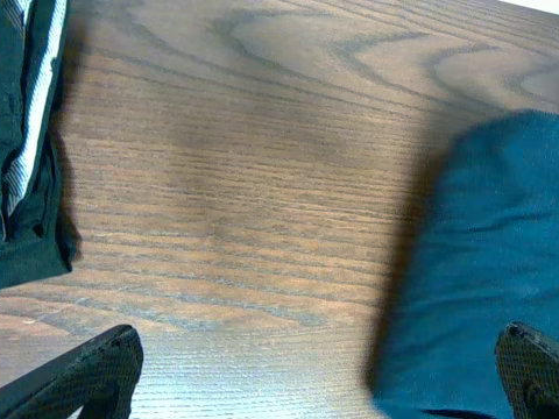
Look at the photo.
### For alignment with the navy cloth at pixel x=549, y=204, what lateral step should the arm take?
Looks like 188 millimetres right.

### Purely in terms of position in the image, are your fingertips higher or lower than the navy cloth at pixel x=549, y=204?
In the image, the fingertips appear lower than the navy cloth at pixel x=549, y=204.

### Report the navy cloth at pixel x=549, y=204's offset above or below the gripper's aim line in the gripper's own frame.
You'd move 60 millimetres down.

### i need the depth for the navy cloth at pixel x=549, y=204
It's about 310 millimetres away.

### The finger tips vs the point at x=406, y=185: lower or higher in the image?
The finger tips are lower in the image.

